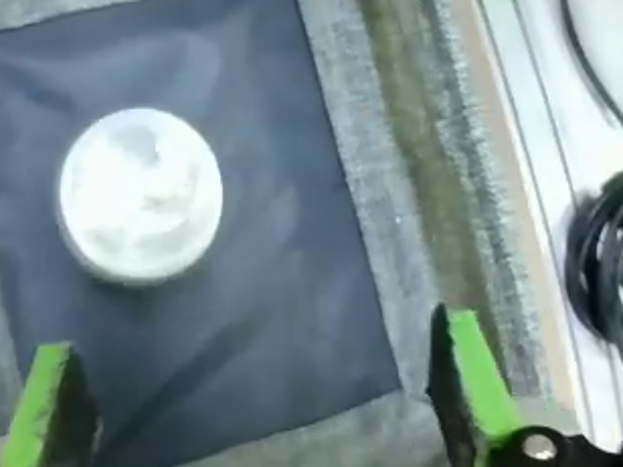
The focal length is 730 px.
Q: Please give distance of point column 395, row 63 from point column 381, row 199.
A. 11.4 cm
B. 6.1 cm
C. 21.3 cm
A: B. 6.1 cm
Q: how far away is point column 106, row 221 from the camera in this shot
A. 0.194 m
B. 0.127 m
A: A. 0.194 m
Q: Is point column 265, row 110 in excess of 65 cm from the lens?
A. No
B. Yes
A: A. No
